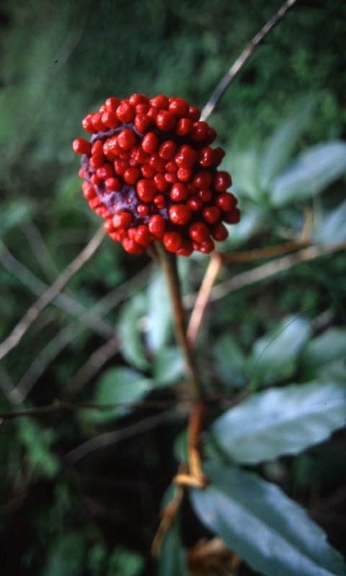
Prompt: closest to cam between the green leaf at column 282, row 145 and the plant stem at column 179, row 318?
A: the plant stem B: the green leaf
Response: A

